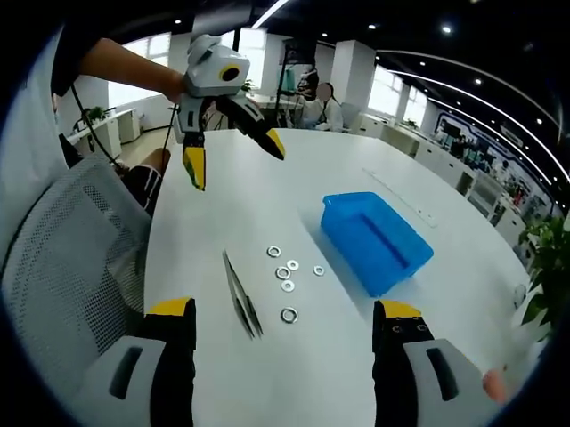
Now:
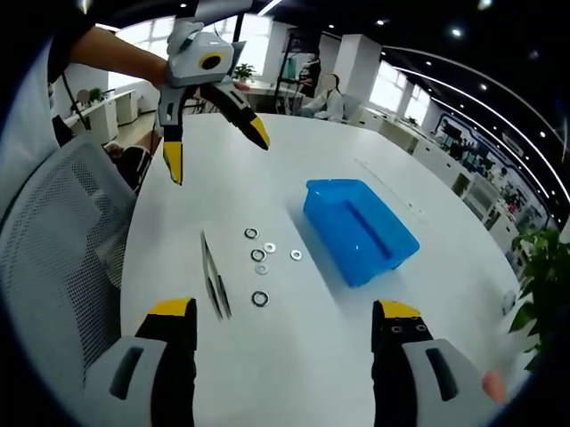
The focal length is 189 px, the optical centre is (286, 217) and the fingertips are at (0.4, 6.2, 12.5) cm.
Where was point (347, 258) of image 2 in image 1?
[367, 270]
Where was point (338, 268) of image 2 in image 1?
[360, 280]
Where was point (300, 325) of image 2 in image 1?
[329, 338]
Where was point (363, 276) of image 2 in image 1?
[384, 286]
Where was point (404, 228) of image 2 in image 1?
[418, 235]
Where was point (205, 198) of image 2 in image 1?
[223, 217]
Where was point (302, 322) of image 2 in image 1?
[330, 335]
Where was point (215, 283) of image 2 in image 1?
[244, 303]
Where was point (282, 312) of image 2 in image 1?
[311, 328]
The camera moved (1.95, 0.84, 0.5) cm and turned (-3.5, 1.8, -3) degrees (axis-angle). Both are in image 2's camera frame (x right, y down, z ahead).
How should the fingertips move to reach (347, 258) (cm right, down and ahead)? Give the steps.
Same point in image 1: (367, 270)
Lens distortion: too large to triangulate
Depth ~ 21.8 cm
Right of the camera ~ 7.4 cm
Down from the camera ~ 5.0 cm
From the fingertips = (right, down, depth) - fingertips = (7.4, 5.0, 21.8) - (0.4, 6.2, 12.5) = (7.0, -1.2, 9.3) cm
Is that point where the fingertips would close? no
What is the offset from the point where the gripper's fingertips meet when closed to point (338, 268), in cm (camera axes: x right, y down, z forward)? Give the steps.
Same point in image 1: (360, 280)
Lens distortion: too large to triangulate
Depth ~ 23.8 cm
Right of the camera ~ 6.9 cm
Down from the camera ~ 6.7 cm
From the fingertips = (right, down, depth) - fingertips = (6.9, 6.7, 23.8) - (0.4, 6.2, 12.5) = (6.5, 0.5, 11.3) cm
Is that point where the fingertips would close? no
